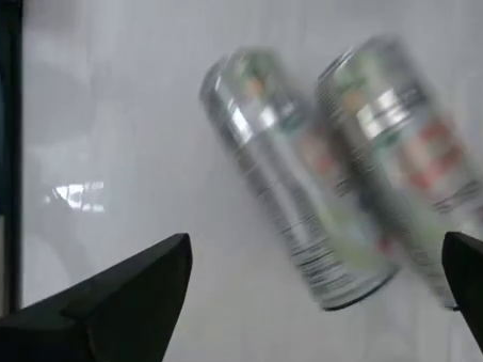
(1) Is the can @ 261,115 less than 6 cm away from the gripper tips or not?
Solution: Nope.
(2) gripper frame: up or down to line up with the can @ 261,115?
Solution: Up.
